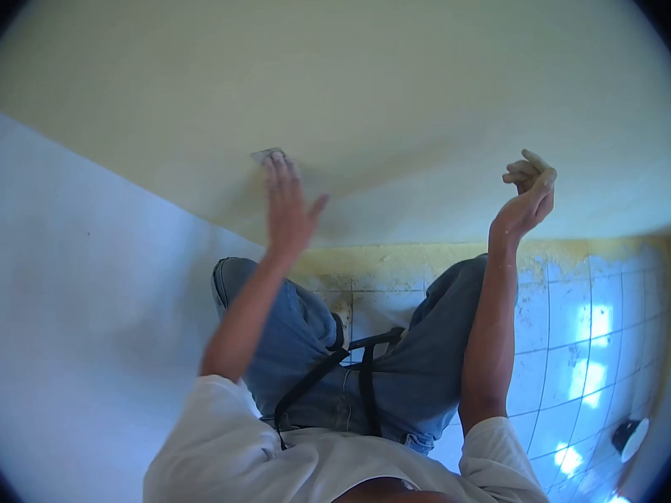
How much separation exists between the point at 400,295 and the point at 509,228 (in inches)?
29.90

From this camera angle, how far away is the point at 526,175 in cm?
28.5

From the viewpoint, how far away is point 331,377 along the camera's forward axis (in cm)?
43.7

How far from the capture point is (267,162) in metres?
0.439

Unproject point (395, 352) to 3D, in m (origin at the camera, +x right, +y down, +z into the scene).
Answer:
(0.115, 0.191, 0.454)

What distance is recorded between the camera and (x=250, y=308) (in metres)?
0.405

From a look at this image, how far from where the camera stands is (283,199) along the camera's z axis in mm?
460

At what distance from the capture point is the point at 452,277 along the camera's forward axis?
0.438m

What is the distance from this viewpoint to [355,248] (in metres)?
1.104

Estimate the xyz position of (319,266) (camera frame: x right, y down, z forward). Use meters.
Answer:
(-0.072, 0.067, 1.122)

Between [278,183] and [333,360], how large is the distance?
0.350 meters

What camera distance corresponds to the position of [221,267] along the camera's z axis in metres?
0.528

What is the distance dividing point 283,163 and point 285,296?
0.285 meters

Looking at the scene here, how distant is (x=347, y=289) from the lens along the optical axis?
1.070 m

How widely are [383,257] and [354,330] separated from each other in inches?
12.99

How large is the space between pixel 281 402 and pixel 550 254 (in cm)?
117.6

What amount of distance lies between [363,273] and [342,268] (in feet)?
0.291

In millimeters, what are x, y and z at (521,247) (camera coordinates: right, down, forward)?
(812, -19, 906)
